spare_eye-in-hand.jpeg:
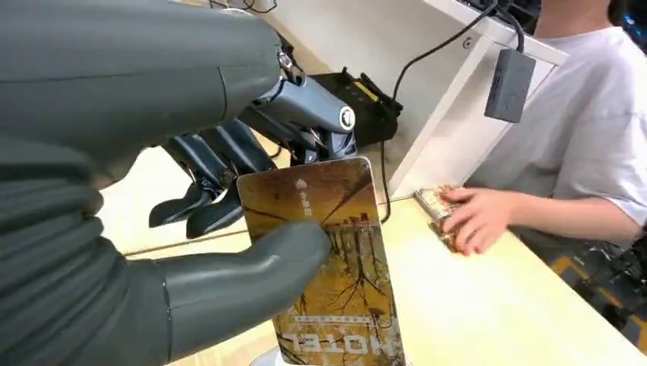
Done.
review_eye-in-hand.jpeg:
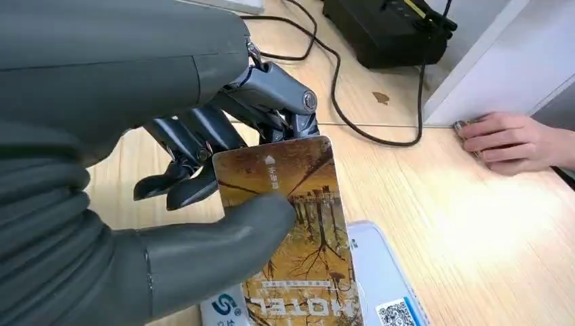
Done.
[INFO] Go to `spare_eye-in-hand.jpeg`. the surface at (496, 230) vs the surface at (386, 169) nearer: surface at (496, 230)
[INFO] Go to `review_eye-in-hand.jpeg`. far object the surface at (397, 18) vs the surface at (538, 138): surface at (397, 18)
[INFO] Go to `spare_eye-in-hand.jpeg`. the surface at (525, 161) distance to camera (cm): 63.0
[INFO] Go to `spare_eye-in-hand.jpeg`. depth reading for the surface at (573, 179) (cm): 56.8
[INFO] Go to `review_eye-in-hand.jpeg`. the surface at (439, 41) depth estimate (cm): 47.5
